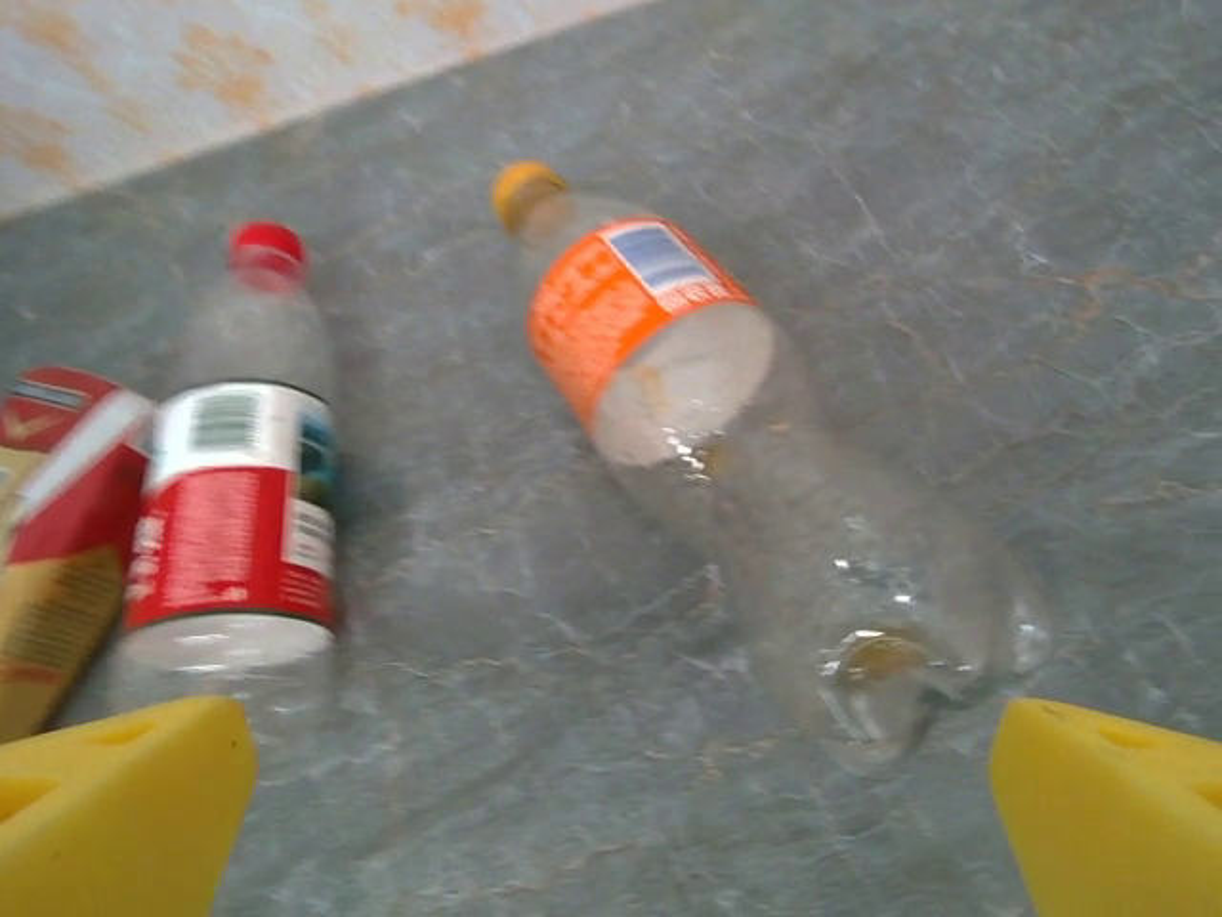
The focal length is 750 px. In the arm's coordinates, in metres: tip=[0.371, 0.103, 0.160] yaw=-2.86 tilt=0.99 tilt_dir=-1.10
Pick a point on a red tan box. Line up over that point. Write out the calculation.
Red tan box: at (56, 533)
Spot straight below the gripper: (760, 810)
Error right in the picture ~ -0.242 m
Error up in the picture ~ 0.093 m
Picture right, in the arm's axes = (cos(yaw), sin(yaw)) = (cos(-2.86), sin(-2.86)) = (-0.961, -0.278)
Picture up, in the arm's axes = (-sin(yaw), cos(yaw)) = (0.278, -0.961)
Move = error right * picture right + error up * picture up = -0.242 * (-0.961, -0.278) + 0.093 * (0.278, -0.961) = (0.258, -0.022) m
Goal = tip + move = (0.371, 0.103) + (0.258, -0.022) = (0.629, 0.081) m
Distance to move = sqrt(0.258**2 + (-0.022)**2) = 0.259 m
Lined up already (within 0.02 m)? 0.259 >= 0.02, so no
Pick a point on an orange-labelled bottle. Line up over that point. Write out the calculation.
Orange-labelled bottle: at (659, 333)
Spot straight below the gripper: (760, 810)
Error right in the picture ~ -0.009 m
Error up in the picture ~ 0.121 m
Picture right, in the arm's axes = (cos(yaw), sin(yaw)) = (cos(-2.86), sin(-2.86)) = (-0.961, -0.278)
Picture up, in the arm's axes = (-sin(yaw), cos(yaw)) = (0.278, -0.961)
Move = error right * picture right + error up * picture up = -0.009 * (-0.961, -0.278) + 0.121 * (0.278, -0.961) = (0.042, -0.114) m
Goal = tip + move = (0.371, 0.103) + (0.042, -0.114) = (0.413, -0.011) m
Distance to move = sqrt(0.042**2 + (-0.114)**2) = 0.121 m
Lined up already (within 0.02 m)? 0.121 >= 0.02, so no
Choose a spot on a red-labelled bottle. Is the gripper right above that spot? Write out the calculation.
Red-labelled bottle: at (241, 495)
Spot straight below the gripper: (760, 810)
Error right in the picture ~ -0.158 m
Error up in the picture ~ 0.097 m
Picture right, in the arm's axes = (cos(yaw), sin(yaw)) = (cos(-2.86), sin(-2.86)) = (-0.961, -0.278)
Picture up, in the arm's axes = (-sin(yaw), cos(yaw)) = (0.278, -0.961)
Move = error right * picture right + error up * picture up = -0.158 * (-0.961, -0.278) + 0.097 * (0.278, -0.961) = (0.179, -0.049) m
Goal = tip + move = (0.371, 0.103) + (0.179, -0.049) = (0.550, 0.054) m
Distance to move = sqrt(0.179**2 + (-0.049)**2) = 0.186 m
Lined up (within 0.02 m)? 0.186 >= 0.02, so no
